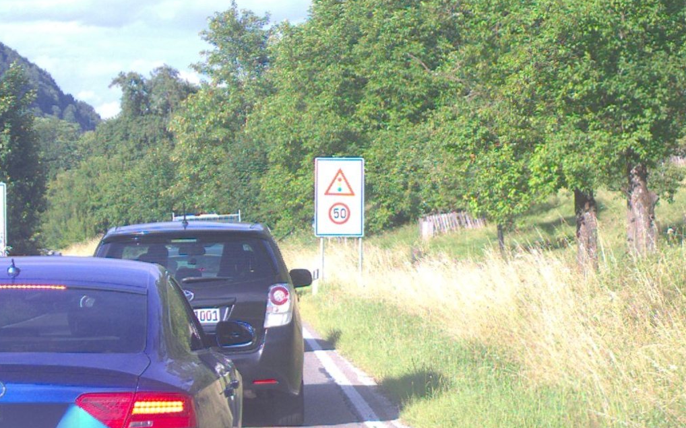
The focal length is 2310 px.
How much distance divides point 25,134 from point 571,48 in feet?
125

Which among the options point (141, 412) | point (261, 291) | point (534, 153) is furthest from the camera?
point (534, 153)

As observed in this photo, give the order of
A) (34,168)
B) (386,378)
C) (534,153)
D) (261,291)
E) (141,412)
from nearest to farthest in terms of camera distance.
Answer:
(141,412)
(261,291)
(386,378)
(534,153)
(34,168)

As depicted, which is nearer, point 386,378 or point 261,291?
point 261,291

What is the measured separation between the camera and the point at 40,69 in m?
69.5

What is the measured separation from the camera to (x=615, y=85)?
105 ft

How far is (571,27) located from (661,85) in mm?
1462

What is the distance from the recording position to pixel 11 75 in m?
68.0

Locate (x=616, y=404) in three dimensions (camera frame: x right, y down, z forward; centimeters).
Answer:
(174, 121, 1472)

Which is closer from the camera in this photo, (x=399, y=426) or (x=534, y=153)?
(x=399, y=426)

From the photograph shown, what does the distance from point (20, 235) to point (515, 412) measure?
46.5 metres

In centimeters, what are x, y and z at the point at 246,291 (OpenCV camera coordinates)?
(-72, 58, 1718)

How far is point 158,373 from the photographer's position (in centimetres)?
850

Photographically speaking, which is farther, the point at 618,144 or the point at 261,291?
the point at 618,144

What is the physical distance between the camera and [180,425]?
8440 mm

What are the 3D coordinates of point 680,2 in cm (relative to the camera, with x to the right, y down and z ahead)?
(457, -285, 3153)

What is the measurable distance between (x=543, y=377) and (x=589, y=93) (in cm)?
1382

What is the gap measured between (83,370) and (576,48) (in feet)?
76.9

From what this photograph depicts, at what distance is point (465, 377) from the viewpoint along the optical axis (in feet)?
68.6

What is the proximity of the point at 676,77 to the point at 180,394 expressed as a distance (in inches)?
948

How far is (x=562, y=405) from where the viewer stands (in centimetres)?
1693

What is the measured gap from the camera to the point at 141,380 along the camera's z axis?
8413 mm

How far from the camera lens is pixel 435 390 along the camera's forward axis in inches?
795
